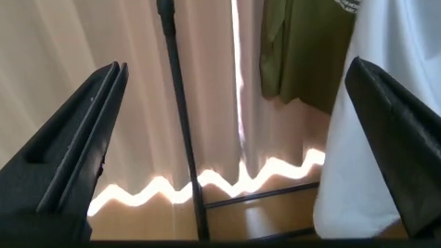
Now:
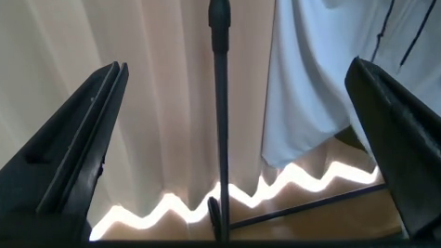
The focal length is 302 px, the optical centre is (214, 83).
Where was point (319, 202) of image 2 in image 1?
[295, 188]
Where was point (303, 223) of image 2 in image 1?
[277, 206]
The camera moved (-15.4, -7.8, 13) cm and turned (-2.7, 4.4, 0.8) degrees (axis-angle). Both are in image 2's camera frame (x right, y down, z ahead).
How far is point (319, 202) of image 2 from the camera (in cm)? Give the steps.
Match in image 1: (295, 188)
Lens distortion: small
Corrected for the turn = (295, 188) rotated by (2.7, -4.4, -0.8) degrees = (271, 170)
Disparity in x = 271 - 319 = -48 px
Pixels from centre = 271 - 214 = 57 px
Depth = (focal length × move right - pixels from centre × move ahead) / disparity = (302 × (-15.4) - 57 × 13) / (-48) = (-4650.8 - 741) / (-48) = -5391.8 / (-48) = 112.3 cm
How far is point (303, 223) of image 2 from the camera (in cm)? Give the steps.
Match in image 1: (277, 206)
Lens distortion: small
Corrected for the turn = (277, 206) rotated by (2.7, -4.4, -0.8) degrees = (254, 188)
Disparity in x = 254 - 303 = -49 px
Pixels from centre = 254 - 214 = 40 px
Depth = (focal length × move right - pixels from centre × move ahead) / disparity = (302 × (-15.4) - 40 × 13) / (-49) = (-4650.8 - 520) / (-49) = -5170.8 / (-49) = 105.5 cm
